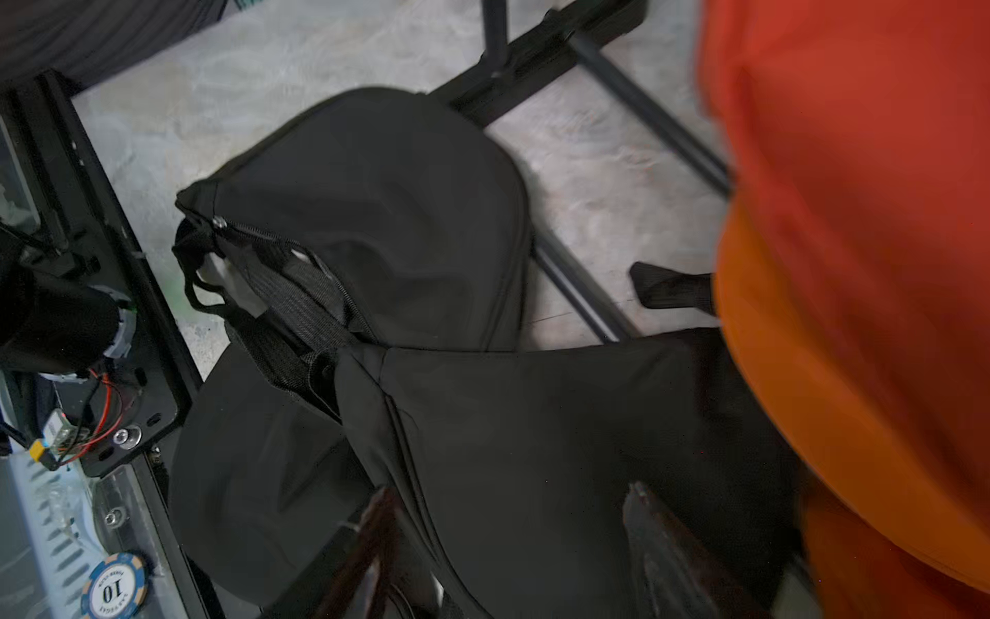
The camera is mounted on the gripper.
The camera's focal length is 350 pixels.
(1) After going 1.2 in forward, am I still short of the poker chip?
Solution: yes
(2) how much do we shift the wrist sideways to center the fingers on the poker chip
A rough figure will do.
Solution: left by 10 in
(3) Along the direction of approach, how far does the strap @ <668, 289> lie ahead of the tips? A rough figure will do.
Solution: approximately 7 in
(4) Do we move right or left to line up with the strap @ <668, 289>?
Solution: right
